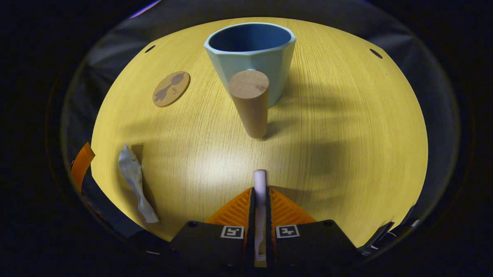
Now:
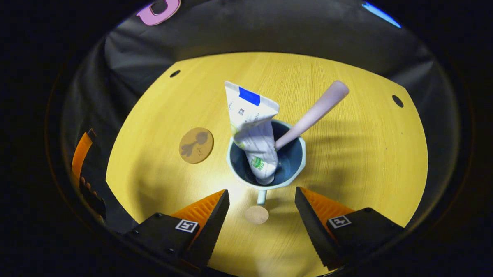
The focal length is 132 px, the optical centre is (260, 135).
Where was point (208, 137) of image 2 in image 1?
[184, 76]
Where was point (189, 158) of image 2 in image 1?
[163, 101]
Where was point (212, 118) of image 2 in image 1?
[188, 62]
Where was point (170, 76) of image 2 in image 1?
[145, 51]
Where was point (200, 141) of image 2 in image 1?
[175, 82]
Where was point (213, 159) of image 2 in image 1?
[190, 93]
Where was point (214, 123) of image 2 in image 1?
[191, 64]
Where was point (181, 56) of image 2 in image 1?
[155, 36]
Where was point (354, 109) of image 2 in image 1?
[333, 49]
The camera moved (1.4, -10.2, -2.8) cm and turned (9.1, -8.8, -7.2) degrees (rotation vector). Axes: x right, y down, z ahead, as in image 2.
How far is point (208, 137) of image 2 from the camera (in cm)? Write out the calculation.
Same point in image 1: (184, 76)
Lens distortion: too large to triangulate
Depth by eye ≈ 24.5 cm
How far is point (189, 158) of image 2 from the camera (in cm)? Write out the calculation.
Same point in image 1: (163, 101)
Lens distortion: too large to triangulate
Depth by eye ≈ 22.8 cm
